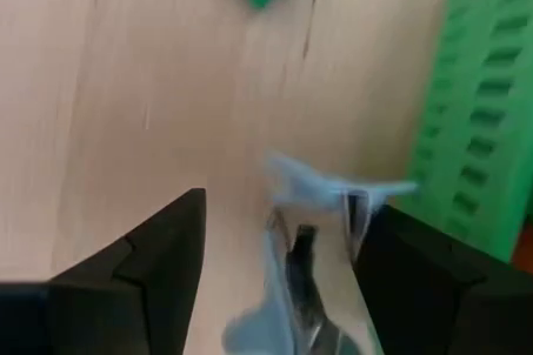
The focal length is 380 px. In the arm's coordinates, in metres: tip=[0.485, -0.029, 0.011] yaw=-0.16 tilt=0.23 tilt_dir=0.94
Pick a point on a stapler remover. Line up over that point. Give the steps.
Stapler remover: pixel (310, 249)
Going straight down, the gripper lands at: (269, 190)
Offset right in the picture ≈ 0.013 m
Offset up in the picture ≈ -0.020 m
Picture right, in the arm's axes = (cos(yaw), sin(yaw)) = (cos(-0.16), sin(-0.16)) = (0.987, -0.159)
Picture up, in the arm's axes = (-sin(yaw), cos(yaw)) = (0.159, 0.987)
Move = offset right × picture right + offset up × picture up = 0.013 × (0.987, -0.159) + (-0.020) × (0.159, 0.987) = (0.010, -0.022) m
Target = tip + move = (0.485, -0.029) + (0.010, -0.022) = (0.495, -0.051) m
Distance to move = √(0.010² + (-0.022)²) = 0.024 m
Lined up before moving (within 0.02 m)? 0.024 ≥ 0.02, so no
